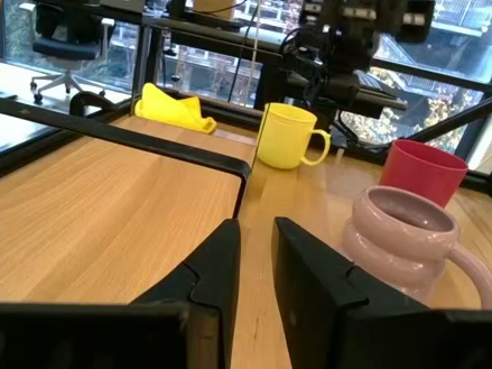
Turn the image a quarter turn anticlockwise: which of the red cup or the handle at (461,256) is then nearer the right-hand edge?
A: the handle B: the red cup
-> A: the handle
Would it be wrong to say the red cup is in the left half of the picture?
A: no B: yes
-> B: yes
